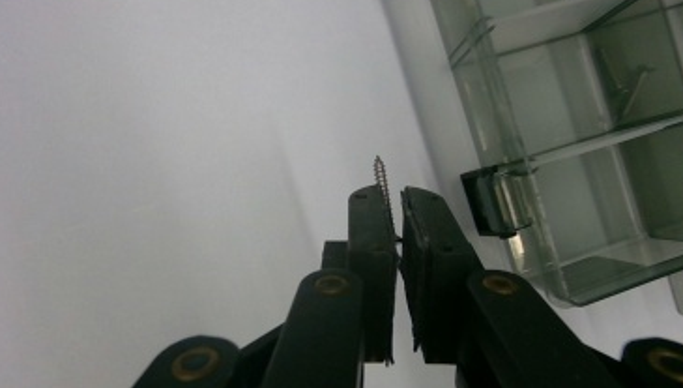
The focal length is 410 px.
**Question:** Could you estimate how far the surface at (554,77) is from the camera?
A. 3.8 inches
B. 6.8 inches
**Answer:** B

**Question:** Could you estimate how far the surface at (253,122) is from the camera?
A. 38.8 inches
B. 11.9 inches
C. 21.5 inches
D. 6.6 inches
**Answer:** D

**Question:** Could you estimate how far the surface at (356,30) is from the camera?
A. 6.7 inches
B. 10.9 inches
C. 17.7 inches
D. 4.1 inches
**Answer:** A

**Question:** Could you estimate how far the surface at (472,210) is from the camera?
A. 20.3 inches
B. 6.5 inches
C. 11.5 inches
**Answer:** B

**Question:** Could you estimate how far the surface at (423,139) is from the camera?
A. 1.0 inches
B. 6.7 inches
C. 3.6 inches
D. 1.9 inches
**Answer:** B

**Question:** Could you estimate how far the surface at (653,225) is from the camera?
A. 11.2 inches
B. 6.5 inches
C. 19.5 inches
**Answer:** B

